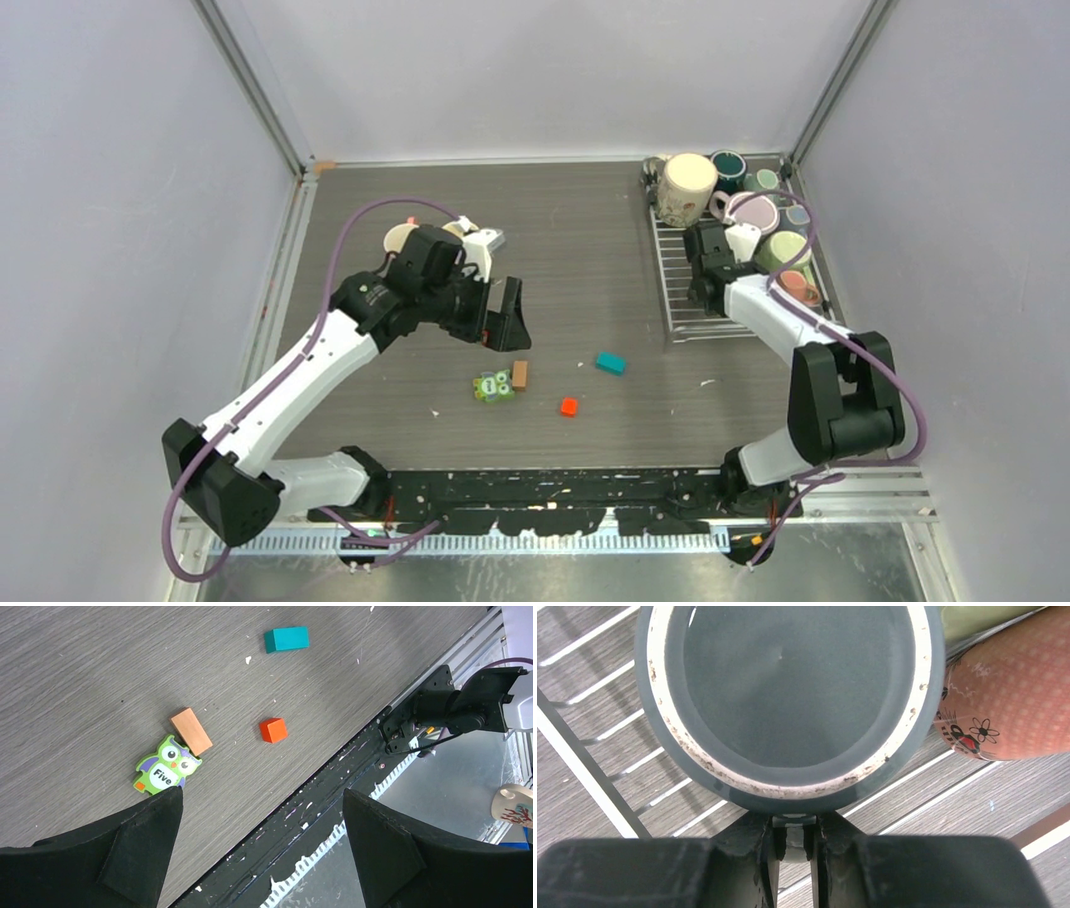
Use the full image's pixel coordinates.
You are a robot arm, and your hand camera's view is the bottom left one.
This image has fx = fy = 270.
jaw tips to the orange block at (x=273, y=731) forward along the gripper's axis	167mm
L/R of the orange block at (x=273, y=731) w.r.t. gripper	Right
